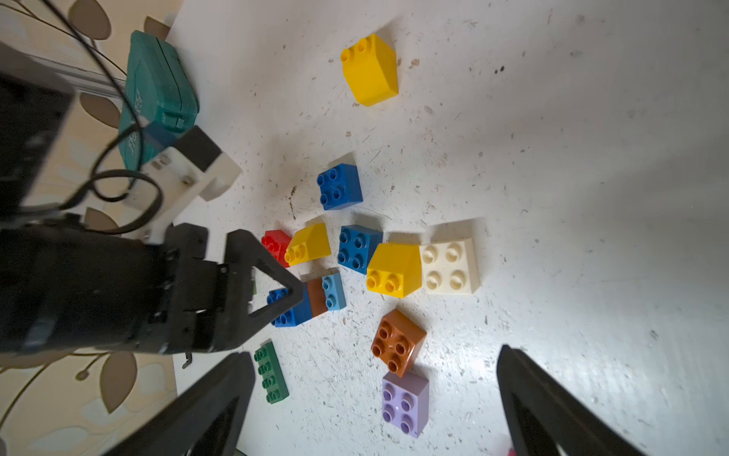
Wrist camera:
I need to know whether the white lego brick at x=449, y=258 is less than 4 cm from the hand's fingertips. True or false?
False.

